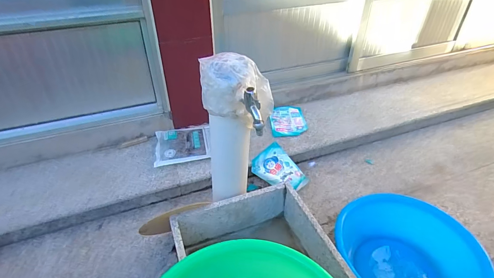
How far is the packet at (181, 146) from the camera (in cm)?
116.3
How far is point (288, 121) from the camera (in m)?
1.309
